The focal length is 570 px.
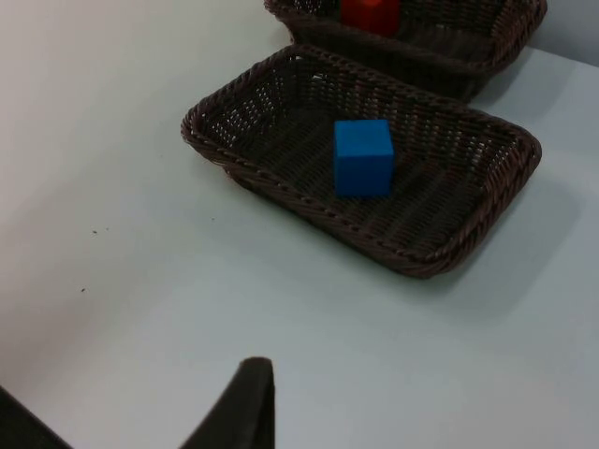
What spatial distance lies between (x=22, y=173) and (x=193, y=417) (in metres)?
0.332

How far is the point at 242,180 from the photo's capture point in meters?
0.542

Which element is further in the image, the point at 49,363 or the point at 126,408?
the point at 49,363

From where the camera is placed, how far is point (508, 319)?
17.82 inches

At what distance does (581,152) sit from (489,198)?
0.607ft

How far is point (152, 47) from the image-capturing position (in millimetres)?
738

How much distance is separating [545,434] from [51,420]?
13.46 inches

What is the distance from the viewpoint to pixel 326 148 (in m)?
0.574

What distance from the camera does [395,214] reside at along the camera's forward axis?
1.678 ft

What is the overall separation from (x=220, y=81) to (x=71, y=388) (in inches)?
15.85

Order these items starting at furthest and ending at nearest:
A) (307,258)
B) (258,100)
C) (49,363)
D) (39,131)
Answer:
(39,131) > (258,100) > (307,258) > (49,363)

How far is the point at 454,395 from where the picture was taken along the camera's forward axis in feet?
1.350

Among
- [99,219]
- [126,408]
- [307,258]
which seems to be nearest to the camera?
[126,408]

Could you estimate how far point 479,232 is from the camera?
0.443m

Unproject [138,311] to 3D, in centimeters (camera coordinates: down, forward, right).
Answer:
(5.8, 46.7, -13.0)

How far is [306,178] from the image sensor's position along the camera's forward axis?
547 millimetres

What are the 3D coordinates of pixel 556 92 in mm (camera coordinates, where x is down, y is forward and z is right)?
(-168, 650, 291)

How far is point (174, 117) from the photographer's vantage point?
0.640 metres

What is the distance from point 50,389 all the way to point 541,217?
0.436m

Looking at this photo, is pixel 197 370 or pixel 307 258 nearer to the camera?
pixel 197 370

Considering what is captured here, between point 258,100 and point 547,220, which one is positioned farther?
point 258,100

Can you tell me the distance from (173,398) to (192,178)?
238 mm

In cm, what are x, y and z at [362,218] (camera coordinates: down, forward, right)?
(-2.0, 51.0, 5.8)
